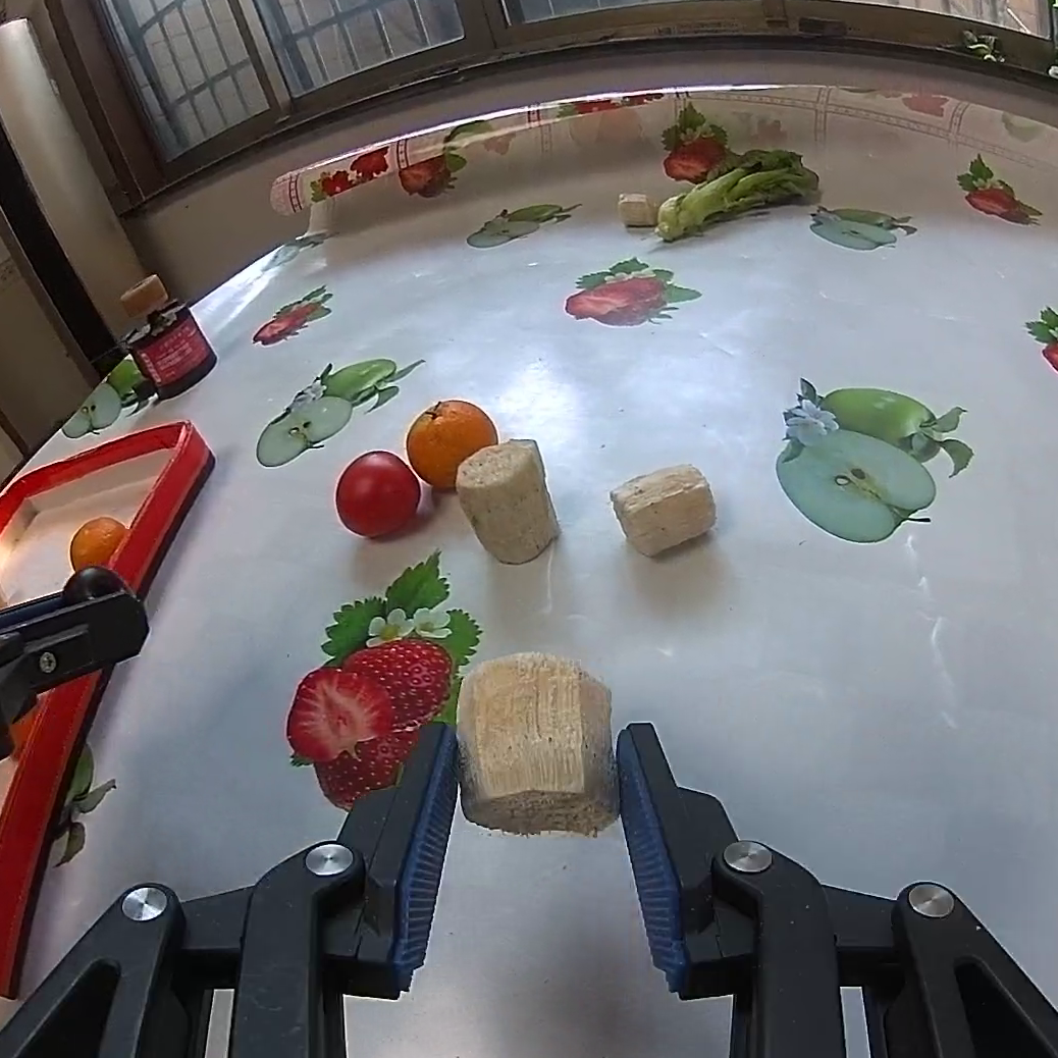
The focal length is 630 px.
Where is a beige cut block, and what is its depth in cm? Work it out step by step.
Pixel: (535, 721)
Opposite edges: (531, 652), (541, 831)
Apparent size = √((541 - 531)² + (831 - 652)²) = 179 px
Actual size ≈ 3.5 cm
Distance = focal length × actual size / apparent size = 630 × 3.5 / 179 = 12.3 cm
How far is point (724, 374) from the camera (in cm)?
25.6
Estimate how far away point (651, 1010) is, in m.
0.117
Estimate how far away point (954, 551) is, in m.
0.173
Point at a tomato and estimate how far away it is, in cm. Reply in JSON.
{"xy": [376, 495], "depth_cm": 22.2}
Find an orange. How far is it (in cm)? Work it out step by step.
Pixel: (451, 430)
Opposite edges: (417, 472), (478, 408)
Apparent size = √((478 - 417)² + (472 - 408)²) = 88 px
Actual size ≈ 3.3 cm
Distance = focal length × actual size / apparent size = 630 × 3.3 / 88 = 23.6 cm
